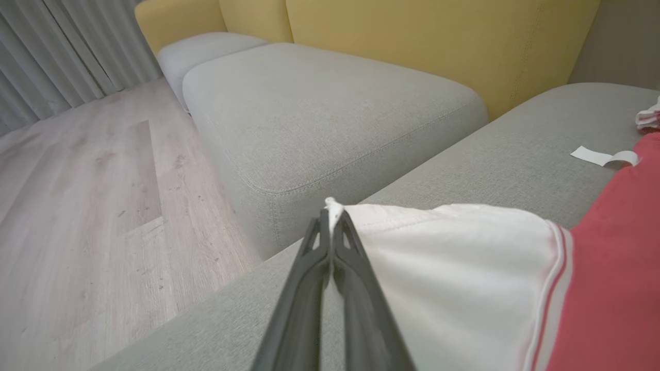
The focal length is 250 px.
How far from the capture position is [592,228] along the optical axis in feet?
0.606

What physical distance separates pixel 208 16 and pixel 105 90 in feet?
4.768

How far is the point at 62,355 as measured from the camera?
57.1 centimetres

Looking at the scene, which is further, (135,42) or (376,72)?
(135,42)

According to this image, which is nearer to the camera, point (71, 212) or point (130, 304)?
point (130, 304)

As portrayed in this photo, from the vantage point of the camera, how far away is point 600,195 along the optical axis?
0.724 ft

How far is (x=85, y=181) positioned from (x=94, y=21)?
2072 mm

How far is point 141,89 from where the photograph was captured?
7.831ft

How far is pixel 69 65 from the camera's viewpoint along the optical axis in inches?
87.20

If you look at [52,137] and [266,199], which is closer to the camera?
[266,199]

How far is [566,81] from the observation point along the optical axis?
0.645 m

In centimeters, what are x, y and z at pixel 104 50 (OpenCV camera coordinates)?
(-217.5, -141.7, 231.2)

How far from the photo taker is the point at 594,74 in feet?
2.073

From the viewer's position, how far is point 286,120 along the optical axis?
1.645 ft

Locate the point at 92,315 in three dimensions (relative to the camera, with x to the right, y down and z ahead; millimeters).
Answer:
(-635, 320, 642)

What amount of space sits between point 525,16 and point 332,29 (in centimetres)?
69.3

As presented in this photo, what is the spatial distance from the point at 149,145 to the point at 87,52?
189.0cm

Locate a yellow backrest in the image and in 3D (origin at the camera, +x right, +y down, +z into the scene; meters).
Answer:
(412, 41), at (0.232, -0.438, 0.699)
